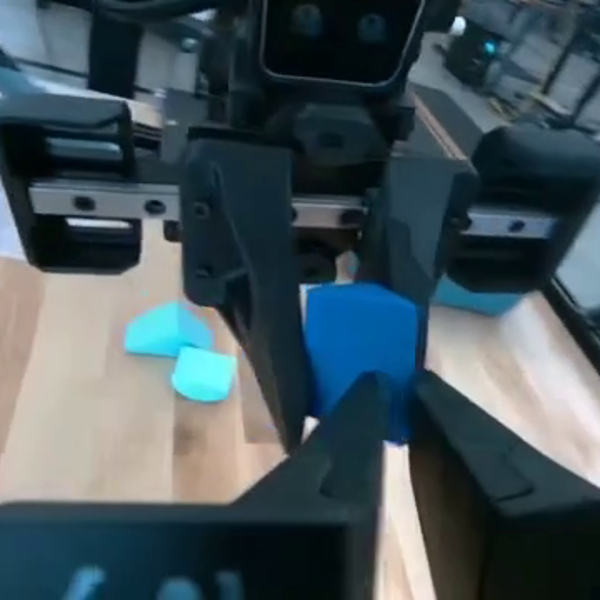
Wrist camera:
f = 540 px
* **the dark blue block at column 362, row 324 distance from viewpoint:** 113 mm
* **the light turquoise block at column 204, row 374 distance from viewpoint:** 346 mm
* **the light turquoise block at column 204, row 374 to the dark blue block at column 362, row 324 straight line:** 255 mm
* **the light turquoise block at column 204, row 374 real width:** 38 mm
